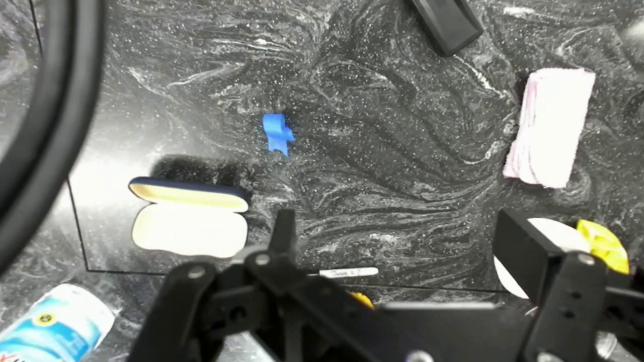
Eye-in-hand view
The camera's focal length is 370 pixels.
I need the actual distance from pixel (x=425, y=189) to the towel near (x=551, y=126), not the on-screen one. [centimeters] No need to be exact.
about 17 cm
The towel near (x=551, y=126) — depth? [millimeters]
about 448 mm
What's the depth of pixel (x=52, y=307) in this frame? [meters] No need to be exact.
about 0.54 m
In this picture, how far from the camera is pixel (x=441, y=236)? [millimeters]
about 537 mm
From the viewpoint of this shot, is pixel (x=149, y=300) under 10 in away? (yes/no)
no
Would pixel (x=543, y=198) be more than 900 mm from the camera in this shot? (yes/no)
no
